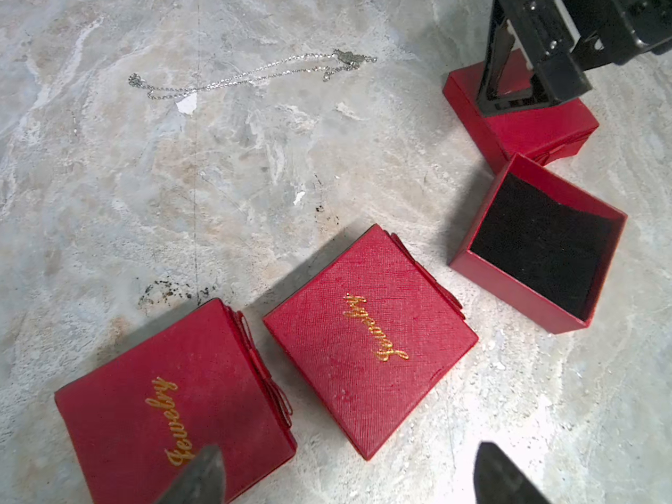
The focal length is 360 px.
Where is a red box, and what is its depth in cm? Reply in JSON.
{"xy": [371, 331], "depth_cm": 19.3}
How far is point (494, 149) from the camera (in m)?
0.265
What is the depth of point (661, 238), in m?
0.268
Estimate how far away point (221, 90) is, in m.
0.279
